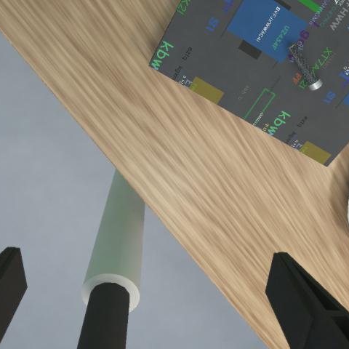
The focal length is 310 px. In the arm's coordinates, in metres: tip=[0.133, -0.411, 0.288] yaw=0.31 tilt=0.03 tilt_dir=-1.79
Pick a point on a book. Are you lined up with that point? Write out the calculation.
Book: pixel (266, 73)
Spot straight below the gripper: (152, 99)
Error right in the picture ≈ 0.118 m
Error up in the picture ≈ 0.036 m
Picture right, in the arm's axes = (cos(yaw), sin(yaw)) = (cos(0.31), sin(0.31)) = (0.952, 0.305)
Picture up, in the arm's axes = (-sin(yaw), cos(yaw)) = (-0.305, 0.952)
Move = error right × picture right + error up × picture up = 0.118 × (0.952, 0.305) + 0.036 × (-0.305, 0.952) = (0.101, 0.070) m
Goal = tip + move = (0.133, -0.411) + (0.101, 0.070) = (0.234, -0.341) m
Distance to move = √(0.101² + 0.070²) = 0.123 m
Lined up (within 0.02 m)? 0.123 ≥ 0.02, so no
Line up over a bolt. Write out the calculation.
Bolt: pixel (304, 68)
Spot straight below the gripper: (152, 99)
Error right in the picture ≈ 0.151 m
Error up in the picture ≈ 0.042 m
Picture right, in the arm's axes = (cos(yaw), sin(yaw)) = (cos(0.31), sin(0.31)) = (0.952, 0.305)
Picture up, in the arm's axes = (-sin(yaw), cos(yaw)) = (-0.305, 0.952)
Move = error right × picture right + error up × picture up = 0.151 × (0.952, 0.305) + 0.042 × (-0.305, 0.952) = (0.131, 0.086) m
Goal = tip + move = (0.133, -0.411) + (0.131, 0.086) = (0.264, -0.325) m
Distance to move = √(0.131² + 0.086²) = 0.157 m
Lined up before moving (within 0.02 m)? 0.157 ≥ 0.02, so no
